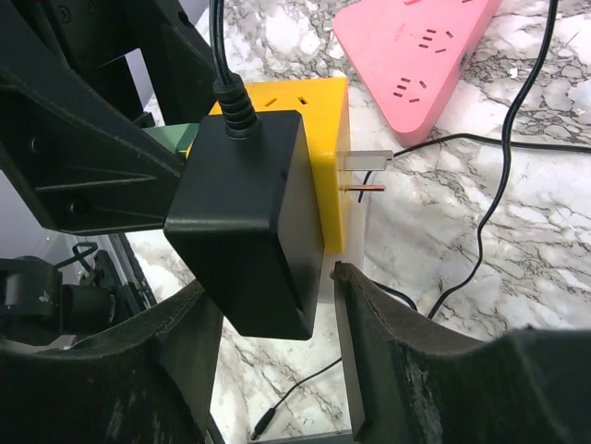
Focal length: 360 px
(1) Is the black adapter less than 160 millimeters from where the fingers end?
Solution: Yep
